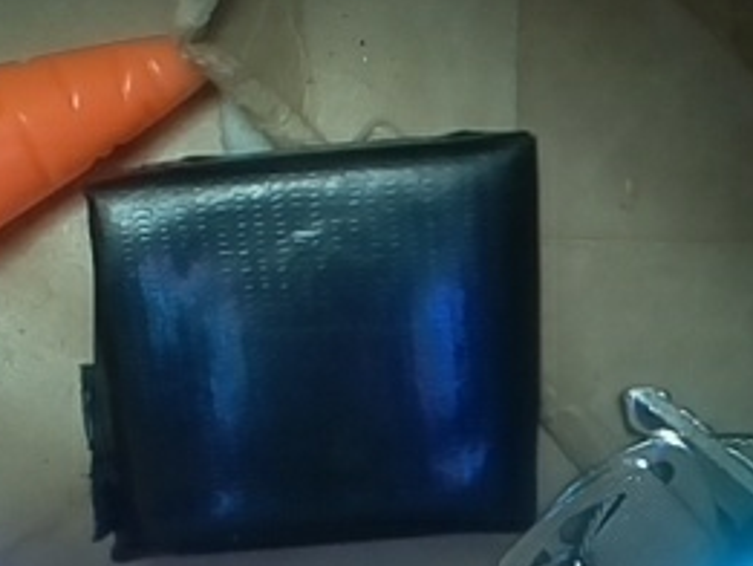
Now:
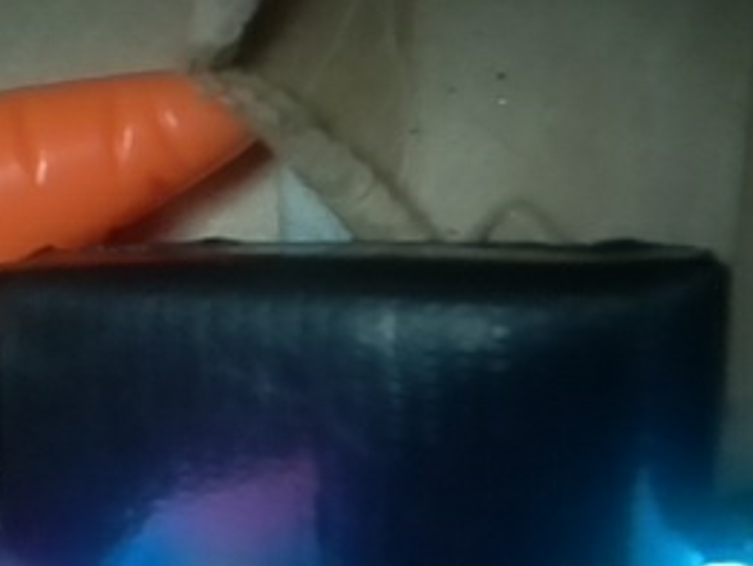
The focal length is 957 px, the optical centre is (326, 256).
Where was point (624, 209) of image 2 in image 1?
[446, 123]
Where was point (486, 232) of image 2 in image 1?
[363, 140]
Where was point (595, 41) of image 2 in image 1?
[419, 18]
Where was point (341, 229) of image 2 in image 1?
[267, 144]
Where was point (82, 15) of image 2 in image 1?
[74, 17]
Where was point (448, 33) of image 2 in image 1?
[325, 17]
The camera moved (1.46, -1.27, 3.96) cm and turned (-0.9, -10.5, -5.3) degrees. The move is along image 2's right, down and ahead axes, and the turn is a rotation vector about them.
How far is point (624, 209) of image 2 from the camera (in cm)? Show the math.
In image 1: (446, 123)
Lens distortion: small
Corrected for the turn = (446, 123) rotated by (0.9, 10.5, 5.3) degrees = (644, 122)
Parallax in y = 122 - 209 = -87 px
Pixels from centre = 122 - 256 = -134 px
Depth = (focal length * move down - pixels from centre * move ahead) / parallax = (957 * (-1.27) - (-134) * 3.96) / (-87) = (-1215.39 - (-530.64)) / (-87) = -684.75 / (-87) = 7.9 cm
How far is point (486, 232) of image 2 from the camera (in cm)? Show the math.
In image 1: (363, 140)
Lens distortion: small
Corrected for the turn = (363, 140) rotated by (0.9, 10.5, 5.3) degrees = (554, 134)
Parallax in y = 134 - 232 = -98 px
Pixels from centre = 134 - 256 = -122 px
Depth = (focal length * move down - pixels from centre * move ahead) / parallax = (957 * (-1.27) - (-122) * 3.96) / (-98) = (-1215.39 - (-483.12)) / (-98) = -732.27 / (-98) = 7.5 cm
